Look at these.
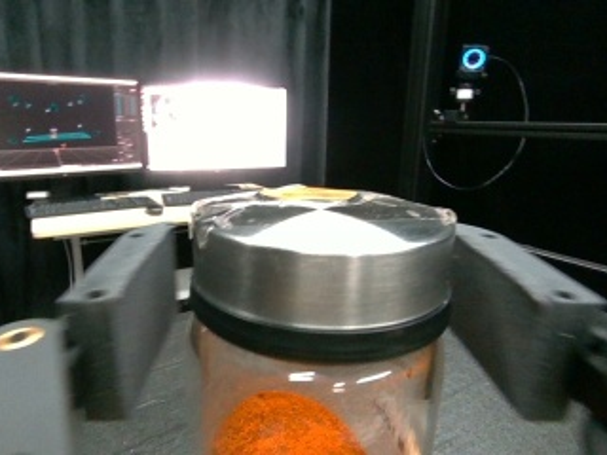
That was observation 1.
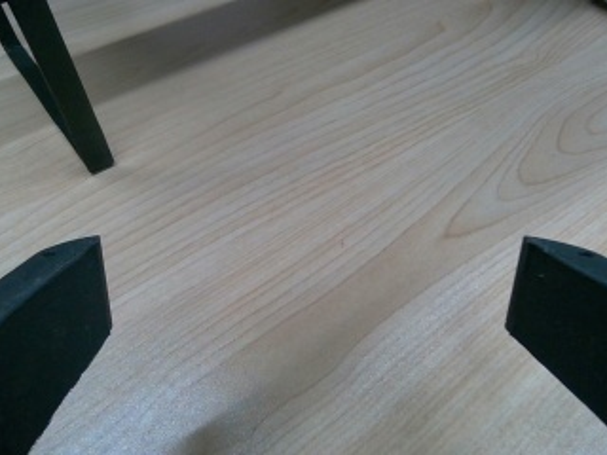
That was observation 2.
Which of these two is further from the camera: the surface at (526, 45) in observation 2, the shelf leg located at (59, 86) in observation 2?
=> the surface at (526, 45) in observation 2
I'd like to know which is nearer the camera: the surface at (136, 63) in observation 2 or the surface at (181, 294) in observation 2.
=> the surface at (181, 294) in observation 2
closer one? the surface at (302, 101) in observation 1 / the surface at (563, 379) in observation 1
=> the surface at (563, 379) in observation 1
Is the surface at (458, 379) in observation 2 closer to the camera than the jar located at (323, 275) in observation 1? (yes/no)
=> no
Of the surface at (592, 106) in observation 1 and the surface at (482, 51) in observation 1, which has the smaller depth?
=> the surface at (592, 106) in observation 1
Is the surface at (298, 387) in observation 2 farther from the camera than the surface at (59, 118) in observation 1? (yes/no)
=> no
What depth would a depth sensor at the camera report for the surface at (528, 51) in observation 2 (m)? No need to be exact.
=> about 0.2 meters
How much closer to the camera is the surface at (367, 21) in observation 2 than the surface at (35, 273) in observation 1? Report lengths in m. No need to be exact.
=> 1.2 meters
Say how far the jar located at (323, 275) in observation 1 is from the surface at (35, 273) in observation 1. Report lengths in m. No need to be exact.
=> about 1.8 meters
